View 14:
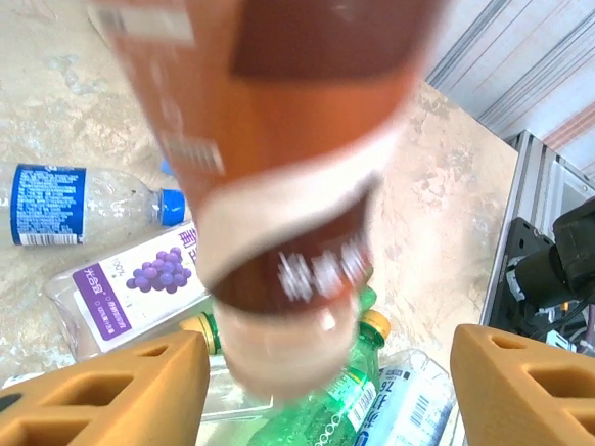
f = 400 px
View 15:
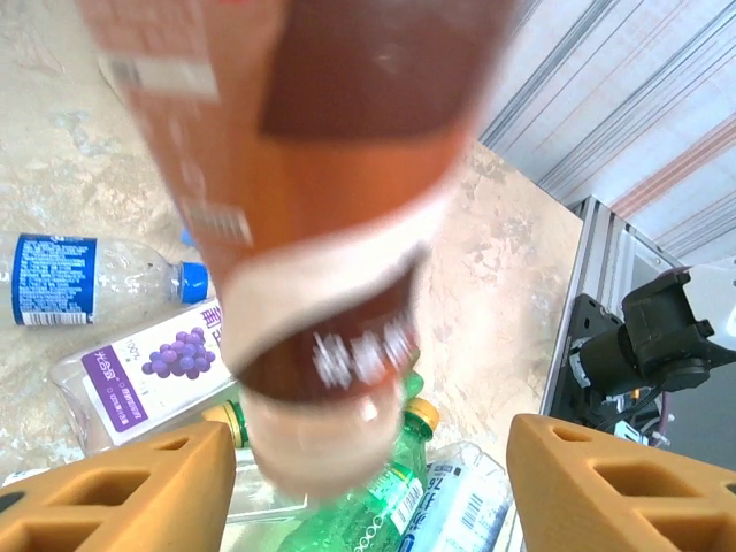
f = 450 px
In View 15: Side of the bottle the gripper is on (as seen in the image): right
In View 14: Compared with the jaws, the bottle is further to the left in the image.
